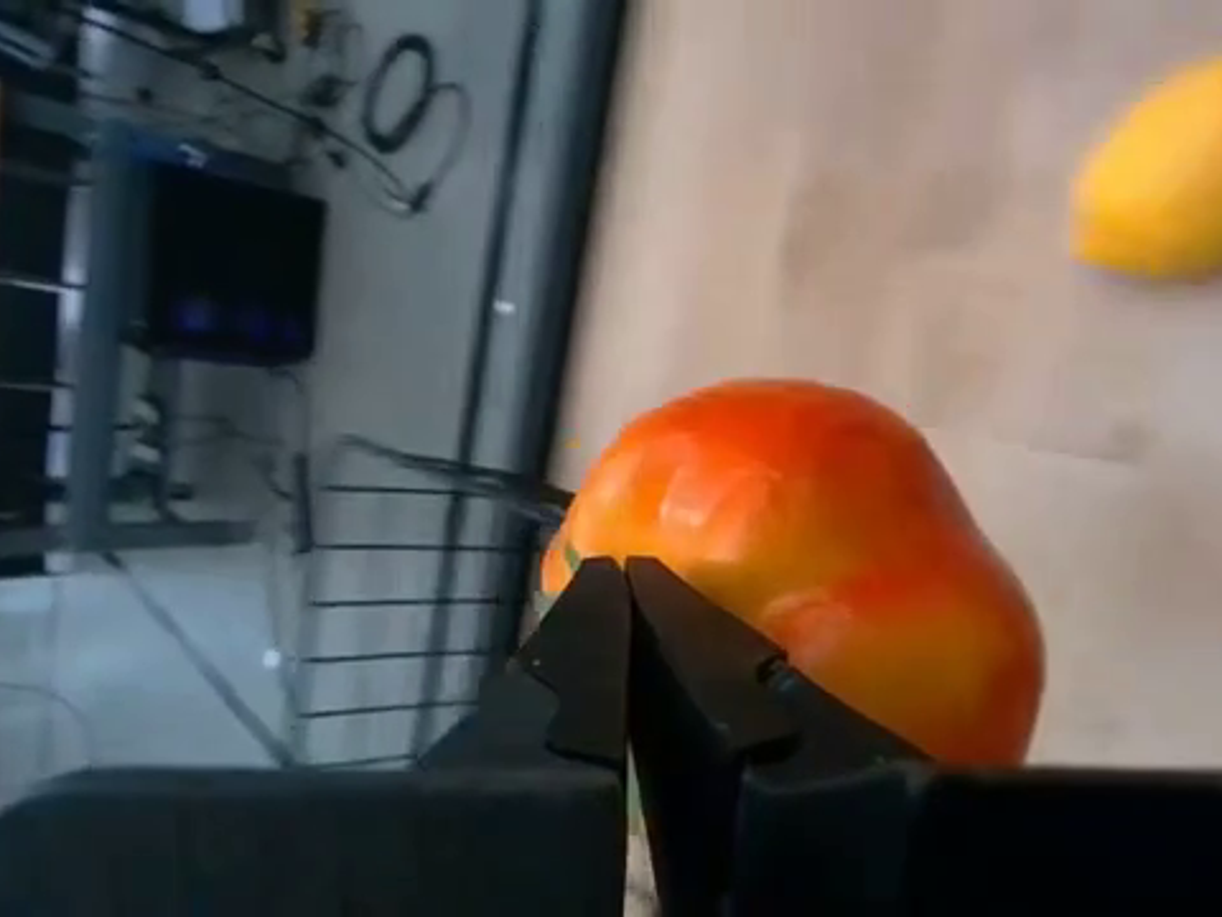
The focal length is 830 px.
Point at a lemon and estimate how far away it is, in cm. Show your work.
Position in the image: (1215, 177)
Edges: (1213, 59), (1213, 271)
Apparent size = 271 - 59 = 212 px
Physical size: about 5.4 cm
Depth = focal length * physical size / apparent size = 830 * 5.4 / 212 = 21.1 cm
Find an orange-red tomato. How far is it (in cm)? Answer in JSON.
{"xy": [770, 485], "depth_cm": 10.6}
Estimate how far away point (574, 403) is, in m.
0.432
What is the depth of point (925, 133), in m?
0.302
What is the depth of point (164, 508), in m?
2.748
